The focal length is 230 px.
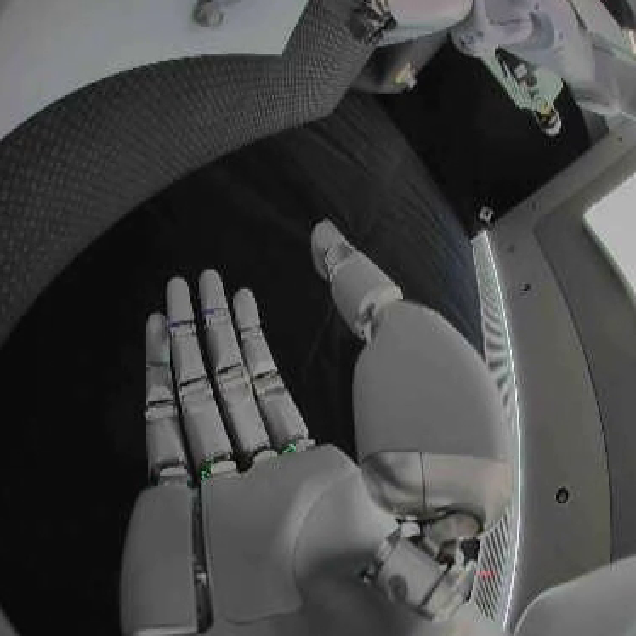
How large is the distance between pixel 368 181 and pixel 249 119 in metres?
1.262

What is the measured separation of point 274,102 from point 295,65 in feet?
0.215

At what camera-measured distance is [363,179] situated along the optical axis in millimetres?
1349

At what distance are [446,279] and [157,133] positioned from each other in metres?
1.978

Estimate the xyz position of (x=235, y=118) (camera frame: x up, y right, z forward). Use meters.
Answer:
(0.233, -0.120, 0.270)

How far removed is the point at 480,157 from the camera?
2.160 metres

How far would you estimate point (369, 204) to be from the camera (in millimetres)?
1301

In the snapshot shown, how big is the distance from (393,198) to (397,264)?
1.718 ft

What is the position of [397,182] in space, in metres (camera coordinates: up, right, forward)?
(0.882, 0.645, 1.665)

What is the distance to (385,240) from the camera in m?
1.291

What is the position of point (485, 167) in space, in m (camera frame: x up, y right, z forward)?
(1.538, 2.148, 2.203)

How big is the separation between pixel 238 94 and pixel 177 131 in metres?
0.101

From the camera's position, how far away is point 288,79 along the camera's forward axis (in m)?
0.300

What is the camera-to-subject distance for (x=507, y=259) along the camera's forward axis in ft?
6.862

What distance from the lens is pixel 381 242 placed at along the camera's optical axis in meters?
1.262

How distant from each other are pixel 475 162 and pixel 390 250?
2.206 meters

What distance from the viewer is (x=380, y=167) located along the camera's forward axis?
1.564 metres

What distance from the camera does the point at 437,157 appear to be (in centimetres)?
235.8
